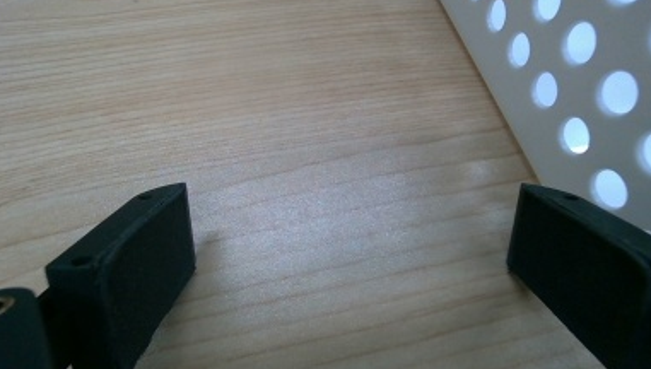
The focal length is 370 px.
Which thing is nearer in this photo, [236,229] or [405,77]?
[236,229]

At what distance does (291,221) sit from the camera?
126 mm

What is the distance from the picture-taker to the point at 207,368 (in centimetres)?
10.4

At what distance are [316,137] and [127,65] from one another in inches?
3.44

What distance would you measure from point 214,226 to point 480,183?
0.316 ft

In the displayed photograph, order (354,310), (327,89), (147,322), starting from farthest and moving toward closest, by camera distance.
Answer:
(327,89), (354,310), (147,322)

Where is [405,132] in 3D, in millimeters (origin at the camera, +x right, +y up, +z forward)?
(31, 20, 146)

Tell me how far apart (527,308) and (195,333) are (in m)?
0.101

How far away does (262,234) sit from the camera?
0.404 ft

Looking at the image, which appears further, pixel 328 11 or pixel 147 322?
pixel 328 11

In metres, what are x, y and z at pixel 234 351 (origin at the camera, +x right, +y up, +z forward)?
(-0.026, -0.048, 0.106)

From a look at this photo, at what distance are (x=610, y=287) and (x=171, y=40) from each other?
6.81 inches

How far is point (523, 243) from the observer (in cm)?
9.3

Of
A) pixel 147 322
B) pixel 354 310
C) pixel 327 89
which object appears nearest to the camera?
pixel 147 322

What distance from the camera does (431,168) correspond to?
0.139m

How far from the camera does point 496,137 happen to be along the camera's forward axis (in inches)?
5.81

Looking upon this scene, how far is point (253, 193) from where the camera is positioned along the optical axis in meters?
0.130

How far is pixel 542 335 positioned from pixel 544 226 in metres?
0.049

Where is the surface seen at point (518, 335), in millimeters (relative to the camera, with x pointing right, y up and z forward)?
(58, -46, 113)

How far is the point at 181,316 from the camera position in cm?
10.2

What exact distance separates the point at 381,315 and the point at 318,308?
0.019 m

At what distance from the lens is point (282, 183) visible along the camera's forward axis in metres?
0.133

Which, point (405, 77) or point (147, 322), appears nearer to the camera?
point (147, 322)
